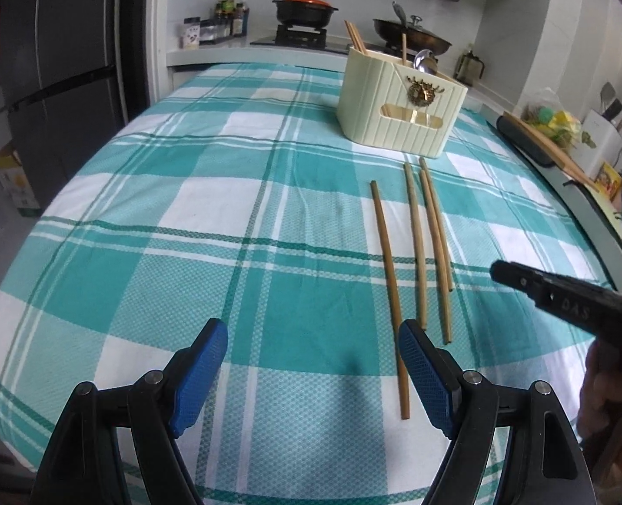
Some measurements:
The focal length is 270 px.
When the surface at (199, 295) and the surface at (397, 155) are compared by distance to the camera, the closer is the surface at (199, 295).
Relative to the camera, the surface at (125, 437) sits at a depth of 3.7 inches.
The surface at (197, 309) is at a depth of 6.2 inches.
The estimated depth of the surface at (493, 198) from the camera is 12.6 inches.
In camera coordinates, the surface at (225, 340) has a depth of 4.5 inches.
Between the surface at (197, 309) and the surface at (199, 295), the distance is 0.4 inches.
